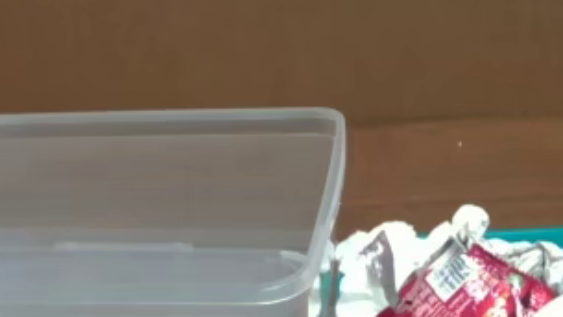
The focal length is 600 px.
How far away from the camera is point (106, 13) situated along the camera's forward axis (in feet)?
2.002

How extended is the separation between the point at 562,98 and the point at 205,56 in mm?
364

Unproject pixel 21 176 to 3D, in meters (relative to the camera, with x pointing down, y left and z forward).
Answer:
(0.013, 0.178, 0.434)

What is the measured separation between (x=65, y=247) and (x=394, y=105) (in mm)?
342

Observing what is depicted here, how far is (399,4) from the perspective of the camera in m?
0.574

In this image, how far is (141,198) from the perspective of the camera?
1.405ft

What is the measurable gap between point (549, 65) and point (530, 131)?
0.241ft

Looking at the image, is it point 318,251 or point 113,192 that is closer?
point 318,251

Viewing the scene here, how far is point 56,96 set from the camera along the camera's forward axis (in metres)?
0.653

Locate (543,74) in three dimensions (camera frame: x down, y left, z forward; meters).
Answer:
(-0.085, -0.264, 0.587)

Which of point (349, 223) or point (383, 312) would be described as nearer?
point (383, 312)

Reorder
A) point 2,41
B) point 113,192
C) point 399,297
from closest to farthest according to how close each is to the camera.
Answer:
1. point 399,297
2. point 113,192
3. point 2,41

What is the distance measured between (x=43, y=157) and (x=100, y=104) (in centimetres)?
23.5

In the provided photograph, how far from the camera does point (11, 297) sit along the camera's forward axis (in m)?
0.241

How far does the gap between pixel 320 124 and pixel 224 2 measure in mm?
265

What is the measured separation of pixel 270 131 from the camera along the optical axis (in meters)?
0.386

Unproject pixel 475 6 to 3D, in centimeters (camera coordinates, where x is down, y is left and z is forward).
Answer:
(-14.5, -18.5, 56.6)

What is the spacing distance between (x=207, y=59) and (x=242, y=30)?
0.156ft

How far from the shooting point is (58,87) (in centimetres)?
64.9

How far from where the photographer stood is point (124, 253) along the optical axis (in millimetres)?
437

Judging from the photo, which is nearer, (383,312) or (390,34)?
(383,312)

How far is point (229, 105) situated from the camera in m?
0.637

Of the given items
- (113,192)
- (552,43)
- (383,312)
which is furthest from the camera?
(552,43)
